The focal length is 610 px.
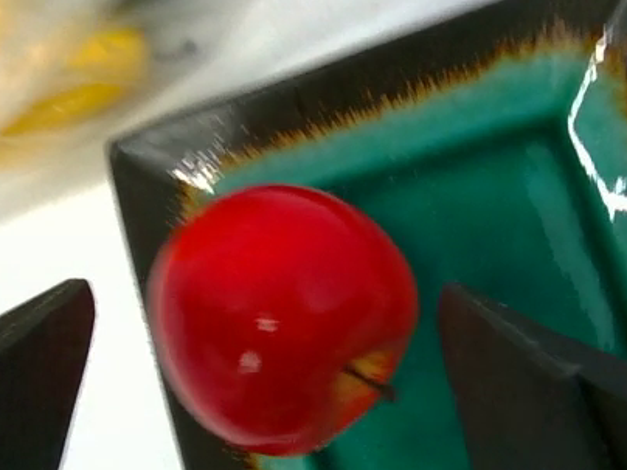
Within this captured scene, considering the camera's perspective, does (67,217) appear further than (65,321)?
Yes

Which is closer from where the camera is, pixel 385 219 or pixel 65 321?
pixel 65 321

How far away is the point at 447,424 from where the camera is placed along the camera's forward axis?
22.0 centimetres

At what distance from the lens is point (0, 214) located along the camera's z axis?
0.844ft

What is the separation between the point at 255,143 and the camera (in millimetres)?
226

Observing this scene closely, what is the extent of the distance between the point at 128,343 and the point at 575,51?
0.199m

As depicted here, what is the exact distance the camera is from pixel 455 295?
0.134m

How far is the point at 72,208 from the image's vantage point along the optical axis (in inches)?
9.96

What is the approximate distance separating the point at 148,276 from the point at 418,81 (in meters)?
0.122

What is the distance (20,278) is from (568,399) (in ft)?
0.765

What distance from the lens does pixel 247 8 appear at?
245 millimetres

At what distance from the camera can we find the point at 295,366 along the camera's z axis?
0.149m

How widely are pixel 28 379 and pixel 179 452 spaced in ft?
0.424

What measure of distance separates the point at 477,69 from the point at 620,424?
0.164m

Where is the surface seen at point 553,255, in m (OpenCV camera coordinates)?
(0.082, 0.007, 0.218)

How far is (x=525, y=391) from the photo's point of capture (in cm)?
10.0

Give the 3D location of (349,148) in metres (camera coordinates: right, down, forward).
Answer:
(0.013, -0.032, 0.223)

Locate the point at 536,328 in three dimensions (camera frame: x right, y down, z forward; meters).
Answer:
(0.039, 0.016, 0.111)

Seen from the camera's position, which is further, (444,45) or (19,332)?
(444,45)

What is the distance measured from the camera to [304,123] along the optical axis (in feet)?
0.732
